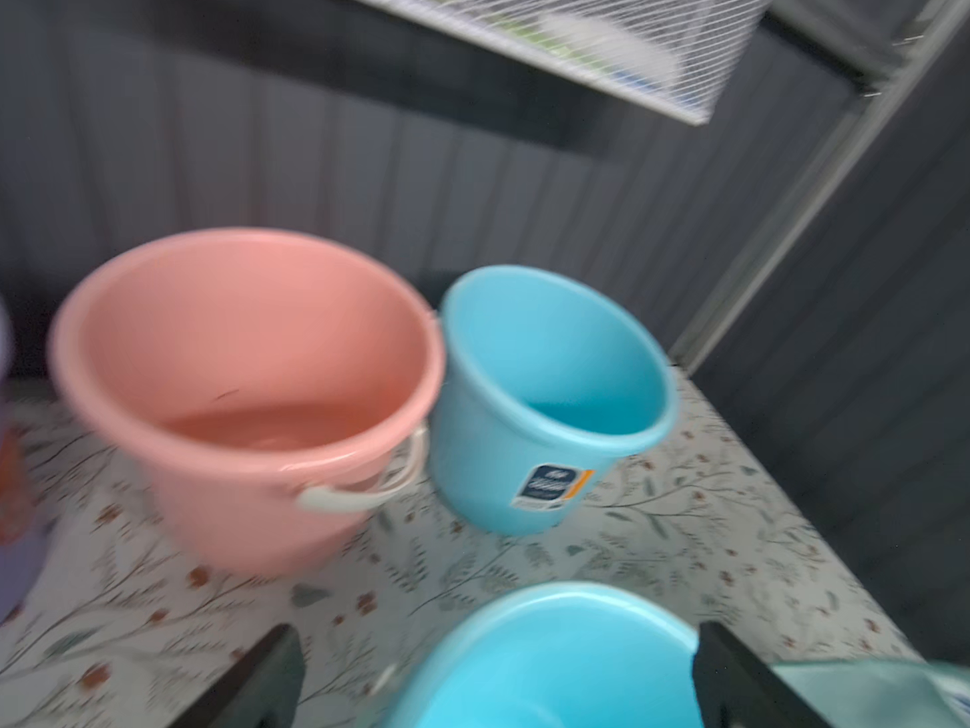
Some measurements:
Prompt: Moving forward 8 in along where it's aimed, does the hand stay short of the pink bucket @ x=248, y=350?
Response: Yes

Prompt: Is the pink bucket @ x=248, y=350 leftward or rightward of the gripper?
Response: left

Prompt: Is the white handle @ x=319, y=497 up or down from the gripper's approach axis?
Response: down

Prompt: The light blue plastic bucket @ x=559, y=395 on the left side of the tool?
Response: No

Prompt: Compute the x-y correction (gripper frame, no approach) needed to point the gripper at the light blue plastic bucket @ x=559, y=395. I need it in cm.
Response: right: 7.2, then down: 14.2

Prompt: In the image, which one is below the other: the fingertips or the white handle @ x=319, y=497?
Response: The fingertips

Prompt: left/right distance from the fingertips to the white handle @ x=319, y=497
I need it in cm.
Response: left: 9.3

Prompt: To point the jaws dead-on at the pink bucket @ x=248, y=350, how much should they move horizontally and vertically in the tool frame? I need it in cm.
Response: left: 20.7, then down: 5.4

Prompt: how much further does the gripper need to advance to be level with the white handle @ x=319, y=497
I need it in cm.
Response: 12.6

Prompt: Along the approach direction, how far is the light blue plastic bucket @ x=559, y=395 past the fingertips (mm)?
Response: 380

